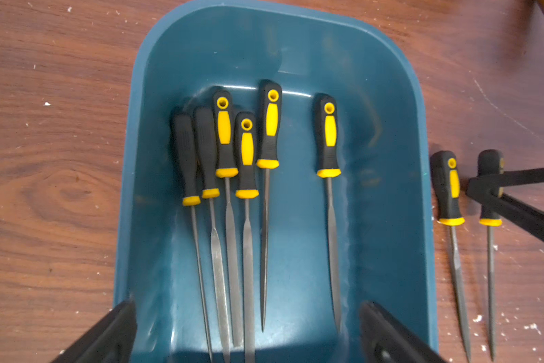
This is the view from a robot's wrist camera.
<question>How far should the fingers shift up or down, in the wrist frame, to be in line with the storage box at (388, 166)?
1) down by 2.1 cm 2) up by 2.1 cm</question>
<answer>2</answer>
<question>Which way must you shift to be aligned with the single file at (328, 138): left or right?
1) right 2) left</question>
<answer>1</answer>
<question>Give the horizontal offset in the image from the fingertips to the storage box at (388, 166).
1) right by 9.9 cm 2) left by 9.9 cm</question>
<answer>1</answer>
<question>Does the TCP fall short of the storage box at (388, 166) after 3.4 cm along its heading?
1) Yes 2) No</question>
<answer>1</answer>
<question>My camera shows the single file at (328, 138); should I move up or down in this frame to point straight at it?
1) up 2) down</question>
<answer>1</answer>
